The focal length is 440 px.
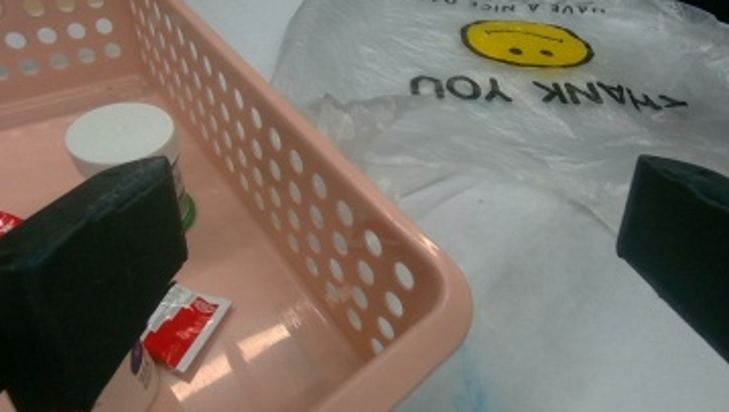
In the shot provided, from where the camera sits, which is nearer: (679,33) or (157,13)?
(157,13)

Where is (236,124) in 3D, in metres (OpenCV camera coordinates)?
(-0.057, -0.036, 0.197)

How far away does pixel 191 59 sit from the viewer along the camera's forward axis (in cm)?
21.2

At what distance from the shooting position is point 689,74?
15.07 inches

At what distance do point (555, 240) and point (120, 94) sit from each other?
10.99 inches

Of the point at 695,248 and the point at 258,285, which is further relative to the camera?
the point at 258,285

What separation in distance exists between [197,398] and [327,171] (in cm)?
10.0

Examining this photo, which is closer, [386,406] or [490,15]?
[386,406]

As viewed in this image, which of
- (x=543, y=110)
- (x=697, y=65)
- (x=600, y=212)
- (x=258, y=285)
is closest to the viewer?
(x=258, y=285)

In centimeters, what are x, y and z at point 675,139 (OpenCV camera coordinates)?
(23.0, -5.0, 31.4)

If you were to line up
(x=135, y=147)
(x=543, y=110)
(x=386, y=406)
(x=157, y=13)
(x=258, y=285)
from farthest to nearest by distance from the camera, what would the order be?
(x=543, y=110), (x=157, y=13), (x=258, y=285), (x=135, y=147), (x=386, y=406)

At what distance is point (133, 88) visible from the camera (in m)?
0.288

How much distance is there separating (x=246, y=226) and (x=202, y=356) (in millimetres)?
67

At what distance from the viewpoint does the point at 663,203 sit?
71mm

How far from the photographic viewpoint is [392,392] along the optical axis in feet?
0.316

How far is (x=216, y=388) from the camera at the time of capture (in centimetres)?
17.1

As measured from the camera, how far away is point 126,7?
265 mm

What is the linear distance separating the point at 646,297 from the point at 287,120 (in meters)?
0.199

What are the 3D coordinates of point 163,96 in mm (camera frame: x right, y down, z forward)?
(-125, -69, 278)

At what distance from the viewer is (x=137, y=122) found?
18.6 centimetres

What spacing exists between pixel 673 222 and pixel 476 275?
6.09 inches

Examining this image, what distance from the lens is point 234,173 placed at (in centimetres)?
22.3

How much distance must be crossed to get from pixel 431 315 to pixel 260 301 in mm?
108
